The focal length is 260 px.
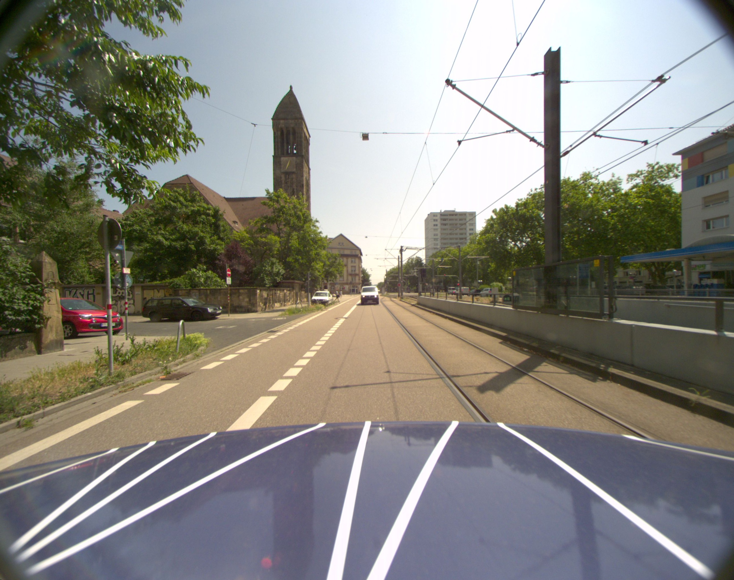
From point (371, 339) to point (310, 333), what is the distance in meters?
3.09

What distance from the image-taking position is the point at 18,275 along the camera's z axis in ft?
20.4

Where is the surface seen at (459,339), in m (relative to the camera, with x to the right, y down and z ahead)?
(2.91, 1.50, 8.24)

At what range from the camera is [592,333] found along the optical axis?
195 inches

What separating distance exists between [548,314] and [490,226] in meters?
55.7

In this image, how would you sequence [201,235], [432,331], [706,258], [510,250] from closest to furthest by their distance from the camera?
[432,331]
[201,235]
[706,258]
[510,250]

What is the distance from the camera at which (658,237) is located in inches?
1688

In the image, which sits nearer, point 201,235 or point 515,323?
point 515,323

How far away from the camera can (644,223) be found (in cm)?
3795

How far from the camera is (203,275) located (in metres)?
19.6

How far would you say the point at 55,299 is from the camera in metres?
6.96

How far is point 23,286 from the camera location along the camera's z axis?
635cm

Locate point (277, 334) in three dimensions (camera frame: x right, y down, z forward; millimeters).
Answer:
(-3710, 1684, 10518)

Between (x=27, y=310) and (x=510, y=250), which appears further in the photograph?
(x=510, y=250)

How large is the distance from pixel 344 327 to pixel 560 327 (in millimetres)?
8171

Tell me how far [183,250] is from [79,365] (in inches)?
748

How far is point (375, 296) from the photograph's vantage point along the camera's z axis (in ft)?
88.9

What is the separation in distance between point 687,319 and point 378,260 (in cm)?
3033

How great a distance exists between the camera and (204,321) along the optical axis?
52.8 ft

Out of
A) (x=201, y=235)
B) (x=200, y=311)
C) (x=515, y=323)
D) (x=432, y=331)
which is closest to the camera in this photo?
(x=515, y=323)

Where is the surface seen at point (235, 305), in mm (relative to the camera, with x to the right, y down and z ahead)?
(-9819, 921, 19046)

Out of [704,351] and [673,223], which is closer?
[704,351]

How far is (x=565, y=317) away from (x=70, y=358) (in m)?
12.3
